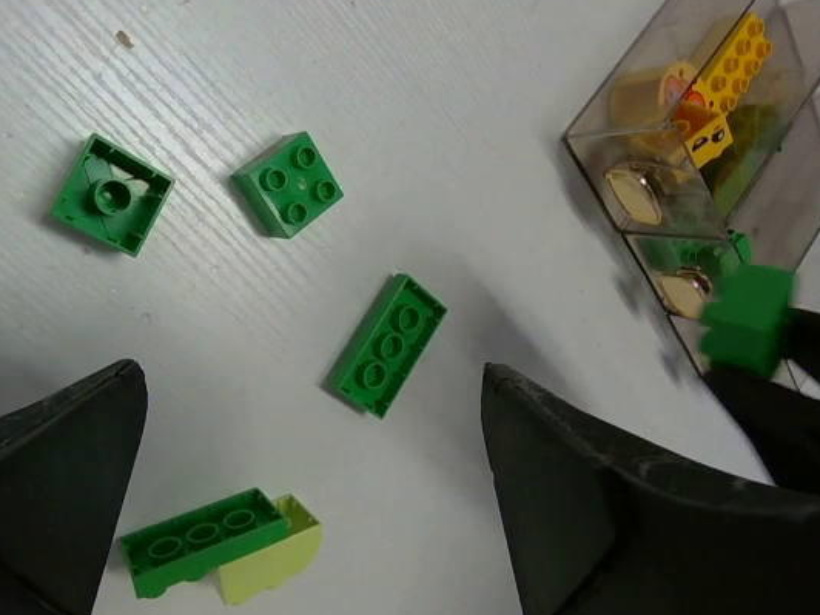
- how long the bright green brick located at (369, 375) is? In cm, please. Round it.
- The longest side of the bright green brick located at (369, 375) is approximately 6 cm.
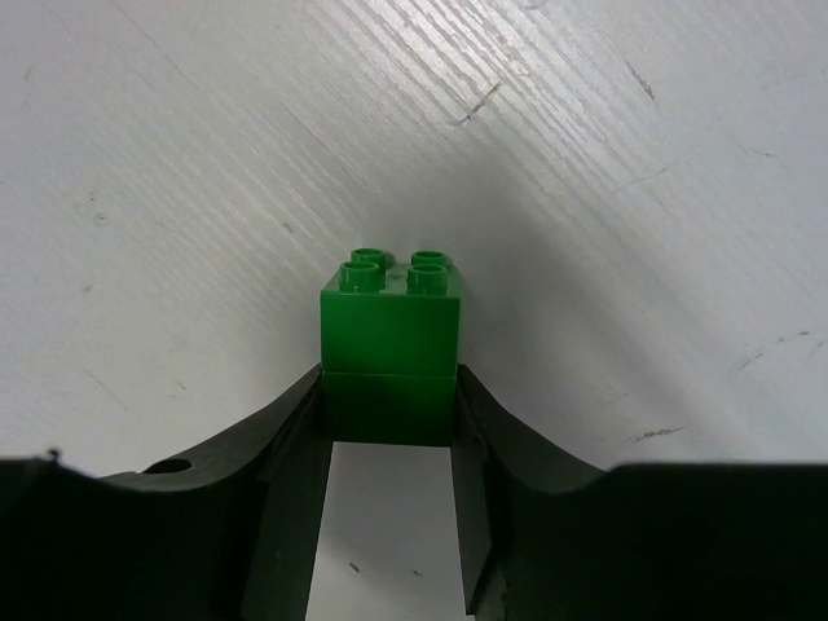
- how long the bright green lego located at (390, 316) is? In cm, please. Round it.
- The longest side of the bright green lego located at (390, 316) is approximately 5 cm.
